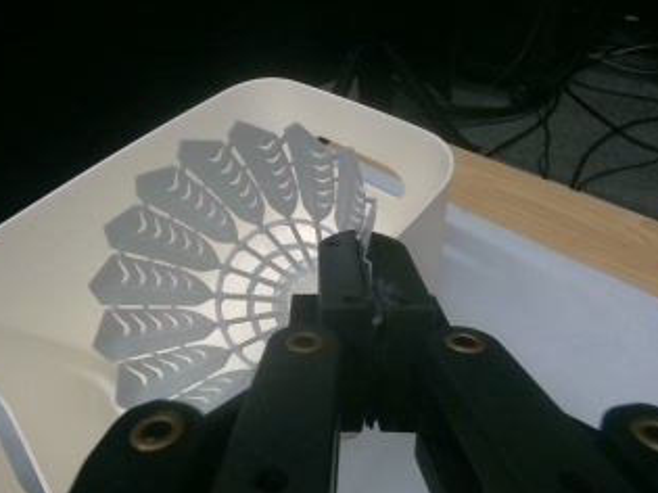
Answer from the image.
Q: Pick the nearer of the point at column 477, row 235 and the point at column 408, row 74.
A: The point at column 477, row 235.
Q: What's the distance to the point at column 475, row 24 from the camera position, in mm?
A: 1352 mm.
Q: From the camera, how far is the point at column 631, row 237, in mm?
A: 393 mm.
Q: What's the depth of the point at column 448, row 115 in this frame, in mm?
A: 1524 mm.
Q: What's the 3D distance the point at column 631, row 237 to the point at column 439, row 155, in mm?
A: 249 mm.
Q: Taking depth into account, what's the distance between the point at column 30, row 247 and the point at column 448, row 115, in mm?
A: 1450 mm.
Q: What's the distance from my viewpoint to the point at column 30, row 247, in mm?
A: 266 mm.
Q: Camera-to-point at column 439, row 155 range, in mm?
A: 248 mm.
